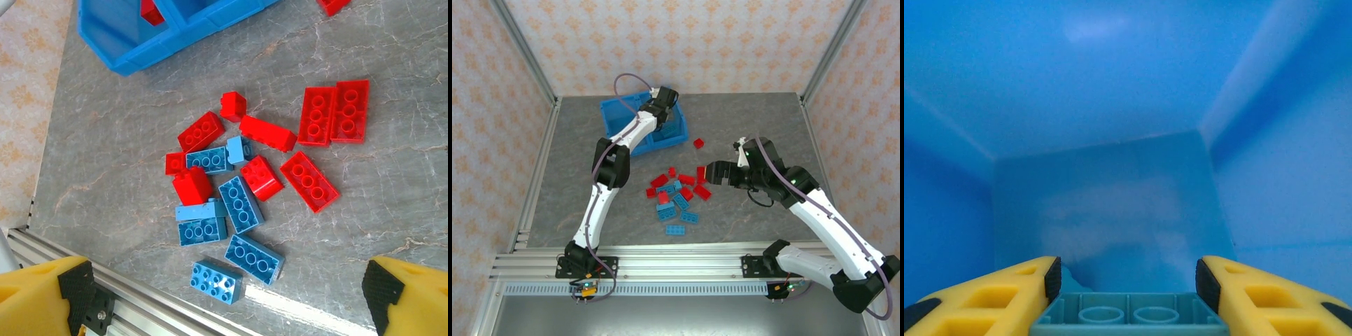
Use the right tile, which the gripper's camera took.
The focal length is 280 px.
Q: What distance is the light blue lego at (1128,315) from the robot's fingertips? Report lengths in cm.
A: 1.5 cm
